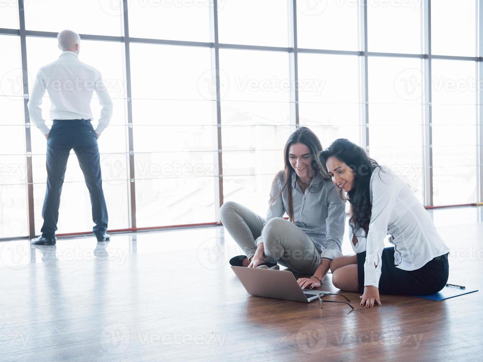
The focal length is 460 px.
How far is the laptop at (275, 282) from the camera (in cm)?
177.2
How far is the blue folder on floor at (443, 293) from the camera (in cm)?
183.0
